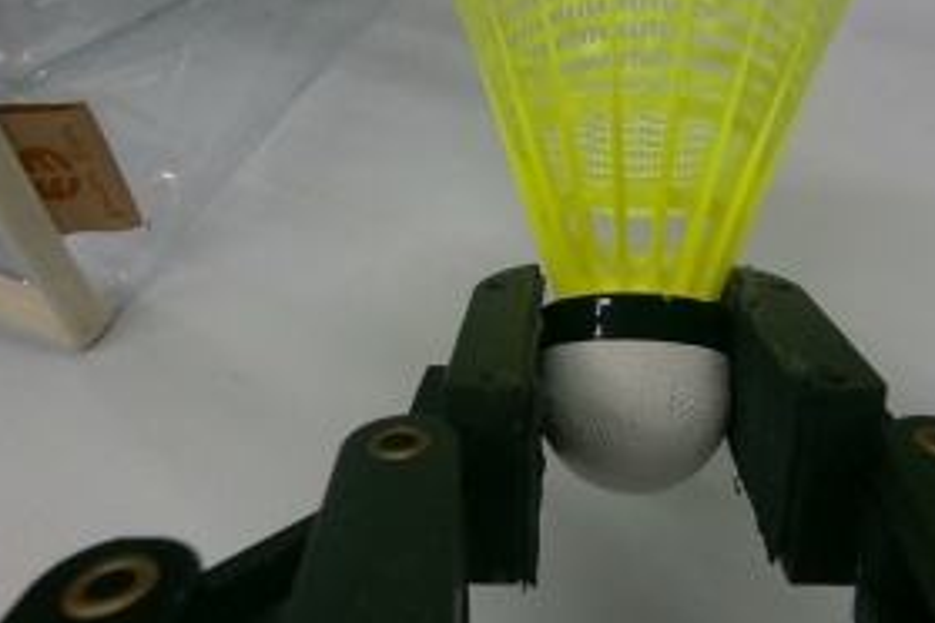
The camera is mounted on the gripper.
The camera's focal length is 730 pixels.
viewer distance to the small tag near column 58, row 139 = 6 inches.
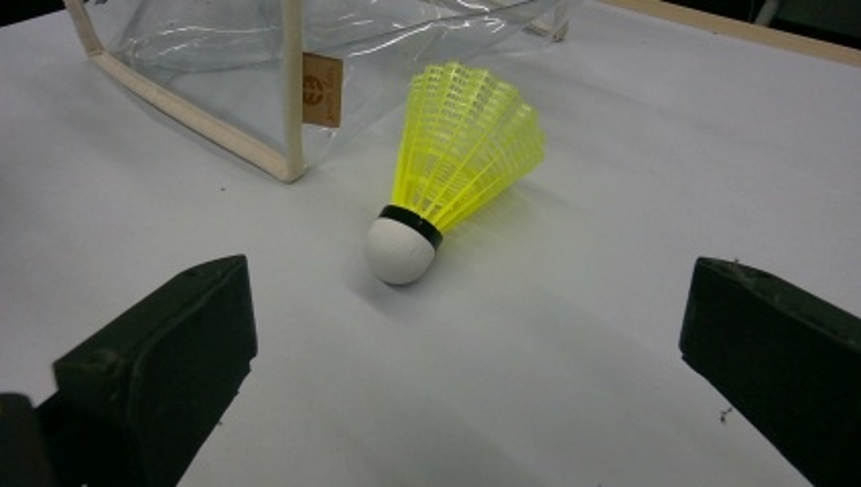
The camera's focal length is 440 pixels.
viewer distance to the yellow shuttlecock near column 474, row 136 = 6 inches.
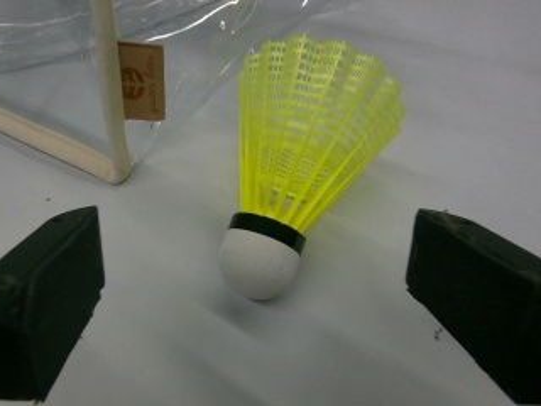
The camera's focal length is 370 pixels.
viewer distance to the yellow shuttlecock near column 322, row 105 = 5 inches.
